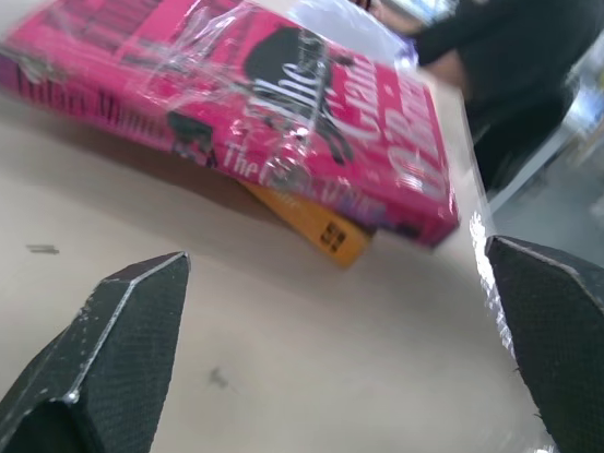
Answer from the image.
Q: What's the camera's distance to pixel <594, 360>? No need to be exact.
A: 6 centimeters
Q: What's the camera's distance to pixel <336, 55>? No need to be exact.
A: 32 centimeters
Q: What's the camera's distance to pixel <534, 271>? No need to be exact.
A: 8 centimeters
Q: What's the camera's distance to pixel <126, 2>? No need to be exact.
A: 25 centimeters
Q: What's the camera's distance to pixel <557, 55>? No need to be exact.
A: 90 centimeters
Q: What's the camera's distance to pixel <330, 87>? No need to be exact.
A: 29 centimeters
